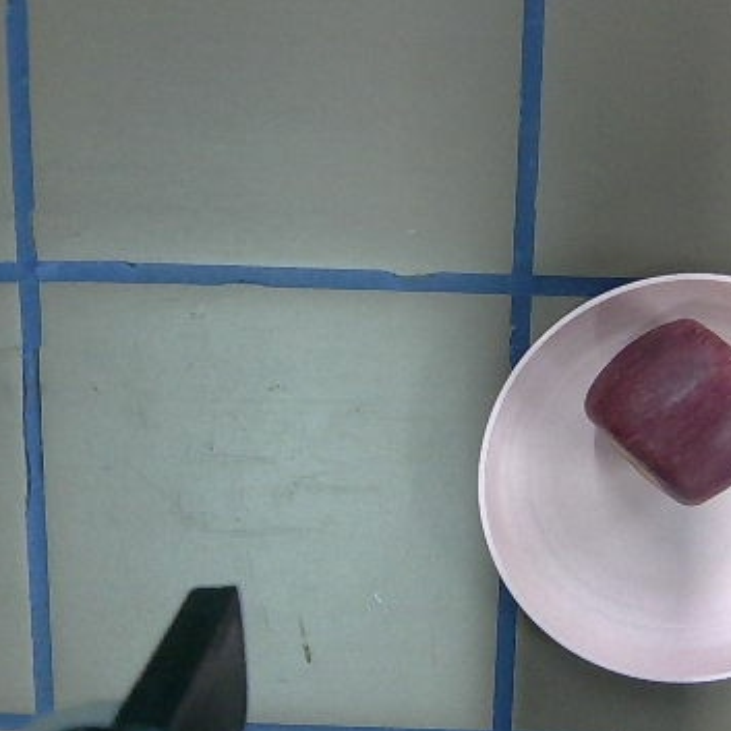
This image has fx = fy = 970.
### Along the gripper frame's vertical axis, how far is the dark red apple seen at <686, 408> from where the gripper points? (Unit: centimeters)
2.6 cm down.

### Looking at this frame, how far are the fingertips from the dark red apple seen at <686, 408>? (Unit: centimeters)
About 25.8 cm.

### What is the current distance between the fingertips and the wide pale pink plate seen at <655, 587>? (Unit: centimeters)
About 34.8 cm.

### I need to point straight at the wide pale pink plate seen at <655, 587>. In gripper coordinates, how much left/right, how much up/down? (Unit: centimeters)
7.9 cm right, then 13.4 cm down.

